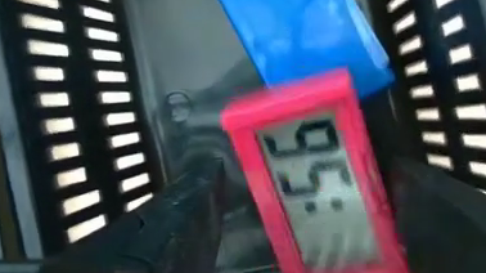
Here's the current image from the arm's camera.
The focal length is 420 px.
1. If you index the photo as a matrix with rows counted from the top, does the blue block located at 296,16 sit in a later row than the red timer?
no
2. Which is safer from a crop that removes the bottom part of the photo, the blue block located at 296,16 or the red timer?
the blue block
